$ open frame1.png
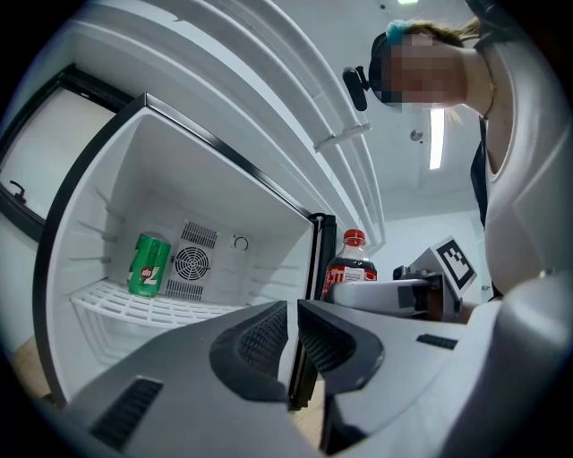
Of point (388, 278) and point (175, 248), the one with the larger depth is point (388, 278).
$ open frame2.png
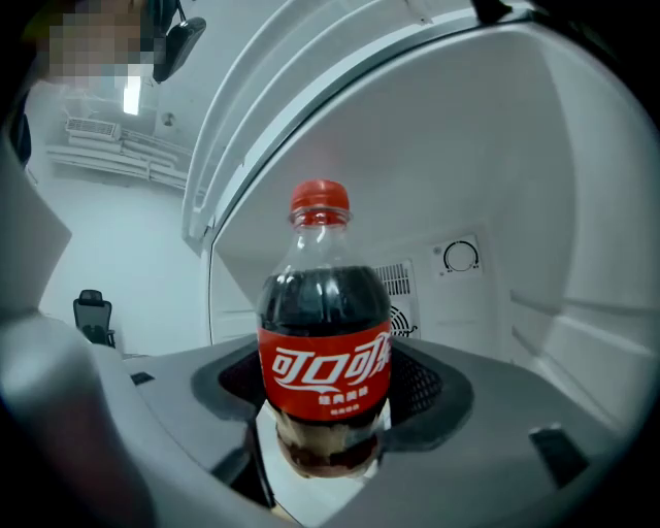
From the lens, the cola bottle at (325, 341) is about 1.8 inches away.
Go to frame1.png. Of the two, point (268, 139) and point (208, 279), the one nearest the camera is point (208, 279).
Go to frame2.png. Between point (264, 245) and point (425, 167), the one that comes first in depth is point (425, 167).
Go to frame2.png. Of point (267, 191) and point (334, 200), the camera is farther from point (267, 191).
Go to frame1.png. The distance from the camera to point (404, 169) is 81.1 inches.
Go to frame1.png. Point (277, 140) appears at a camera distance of 35.9 inches.
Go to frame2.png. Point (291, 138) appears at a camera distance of 2.9 inches.
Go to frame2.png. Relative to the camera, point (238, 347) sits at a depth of 2.3 inches.
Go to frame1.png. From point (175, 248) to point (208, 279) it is 4.5 inches.
